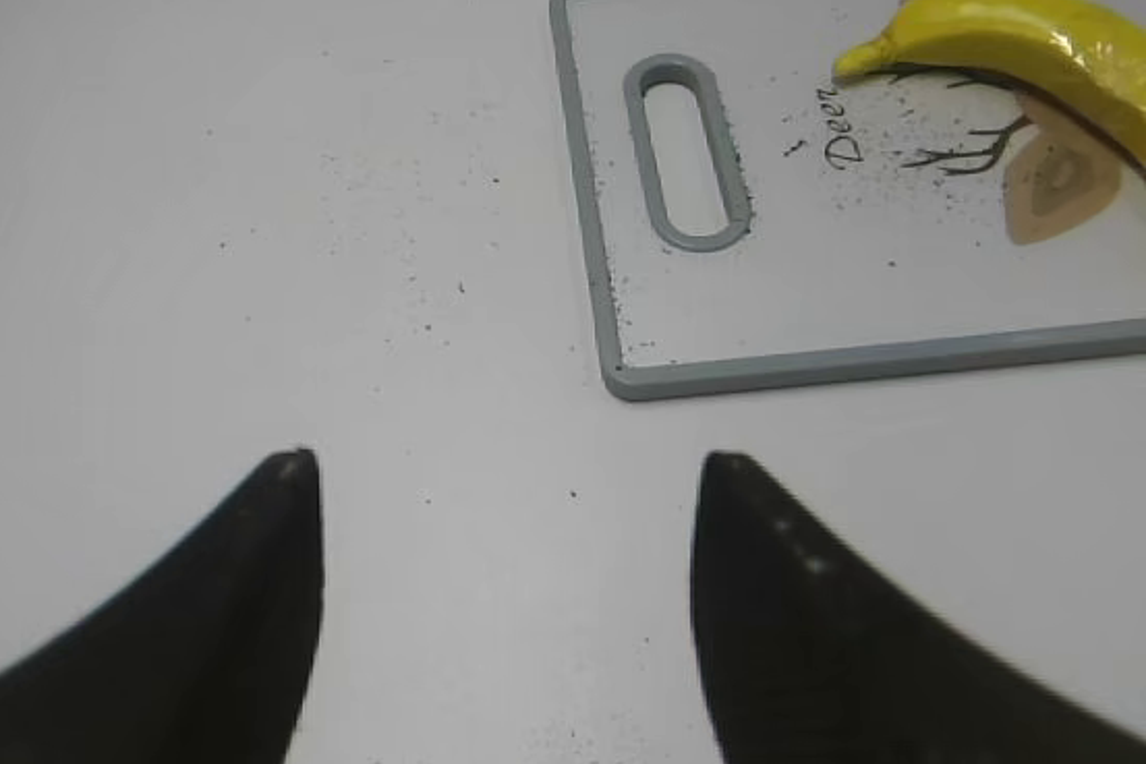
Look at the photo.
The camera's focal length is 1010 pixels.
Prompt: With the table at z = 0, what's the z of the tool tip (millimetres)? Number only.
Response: 215

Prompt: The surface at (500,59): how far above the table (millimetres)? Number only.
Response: 0

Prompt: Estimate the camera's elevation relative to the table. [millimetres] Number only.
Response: 331

